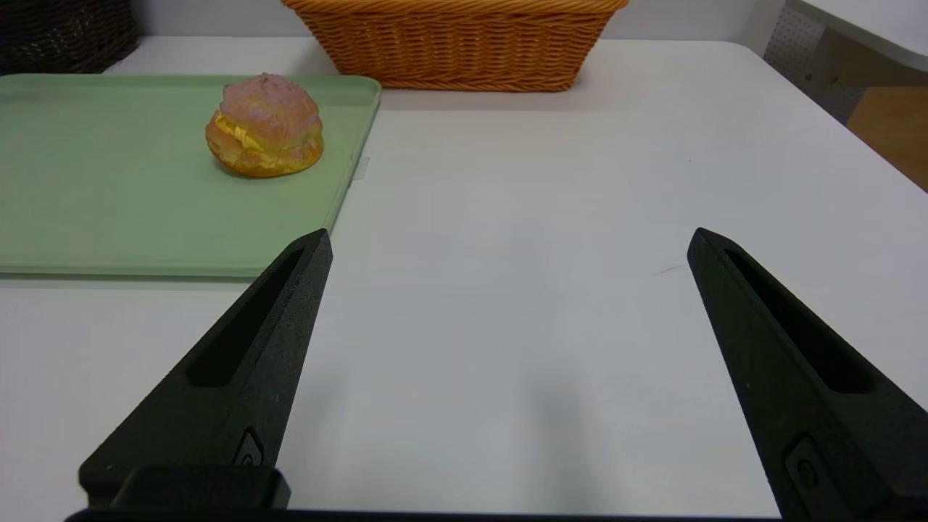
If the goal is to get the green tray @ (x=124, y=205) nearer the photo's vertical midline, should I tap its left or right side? Left.
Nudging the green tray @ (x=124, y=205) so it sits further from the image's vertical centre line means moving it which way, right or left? Left.
